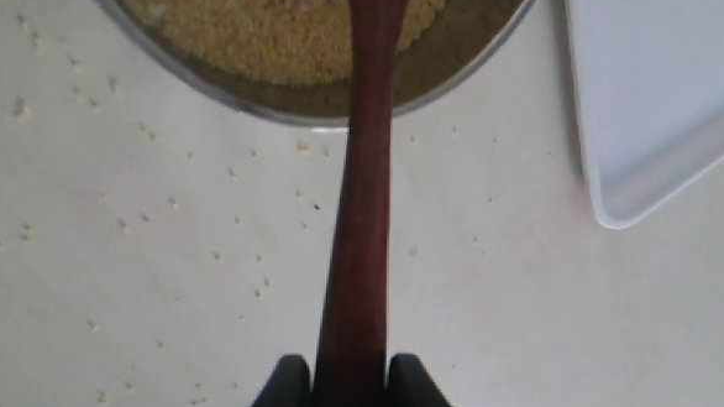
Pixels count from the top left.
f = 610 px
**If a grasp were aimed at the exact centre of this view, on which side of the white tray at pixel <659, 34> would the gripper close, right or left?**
left

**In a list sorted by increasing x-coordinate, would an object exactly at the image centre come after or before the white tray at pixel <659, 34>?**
before

